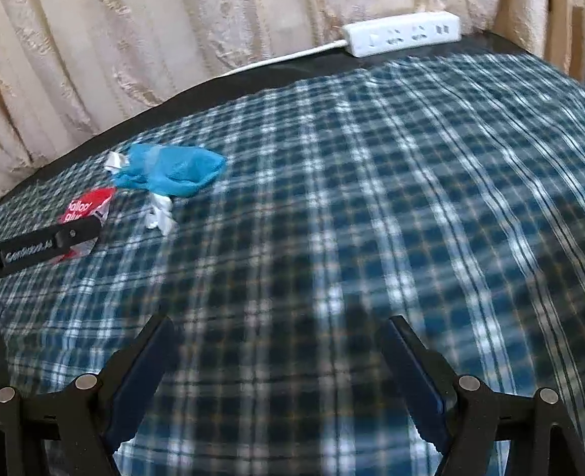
Comparing how far the spot at [10, 182] and the spot at [121, 200] are from the camera, the nearer is the spot at [121, 200].
The spot at [110, 125] has a depth from the camera of 45.4 centimetres.
distance from the spot at [10, 182] to the spot at [225, 242] is roughly 64.8 centimetres
From where the picture was taken, the spot at [420, 266] is about 15.6 centimetres away.
